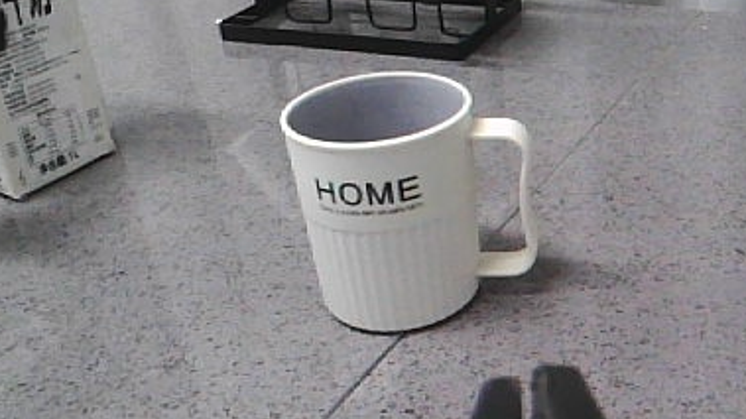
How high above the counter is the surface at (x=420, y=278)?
~2.8 cm

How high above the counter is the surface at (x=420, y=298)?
~1.8 cm

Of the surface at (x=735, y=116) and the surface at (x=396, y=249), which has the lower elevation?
The surface at (x=735, y=116)

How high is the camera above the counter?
~26.5 cm

